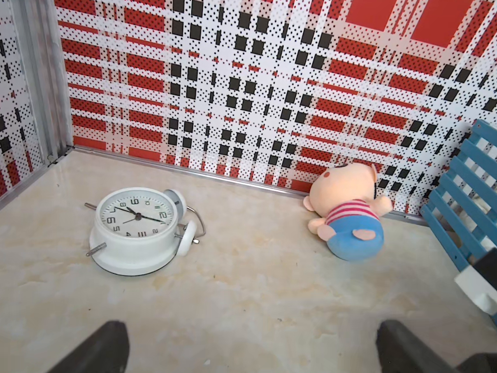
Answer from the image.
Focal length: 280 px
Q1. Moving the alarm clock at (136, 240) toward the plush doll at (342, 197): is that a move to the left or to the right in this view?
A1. Right.

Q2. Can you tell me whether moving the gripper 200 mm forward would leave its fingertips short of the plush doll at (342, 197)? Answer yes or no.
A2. Yes.

